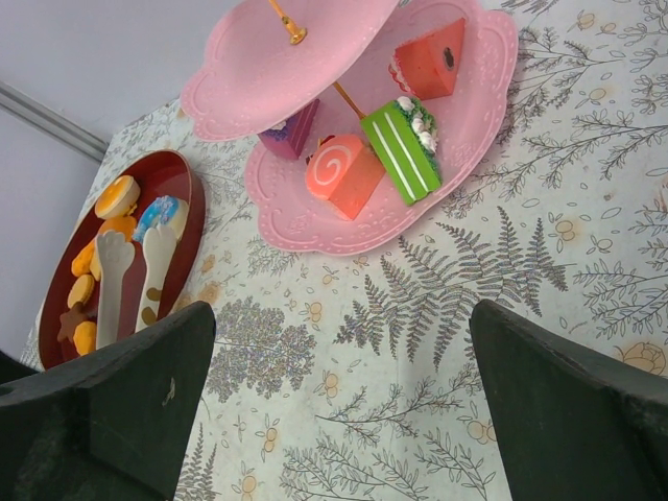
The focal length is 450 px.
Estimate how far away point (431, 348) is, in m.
0.277
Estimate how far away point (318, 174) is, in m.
0.350
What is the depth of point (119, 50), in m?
0.630
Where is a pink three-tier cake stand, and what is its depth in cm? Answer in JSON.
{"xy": [264, 73], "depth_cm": 32.6}
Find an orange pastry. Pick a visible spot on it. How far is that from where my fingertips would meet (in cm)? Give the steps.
Where the fingertips would meet: at (342, 311), depth ≈ 14.9 cm
Orange pastry: at (117, 200), depth ≈ 58.6 cm
Ahead = object depth − fingertip depth = 58.6 − 14.9 = 43.7 cm
Right of the fingertips ≈ -29.5 cm
Down from the fingertips ≈ -9.0 cm
Distance = √(ahead² + right² + down²) = √(43.7² + (-29.5)² + (-9.0)²) = 53.5 cm
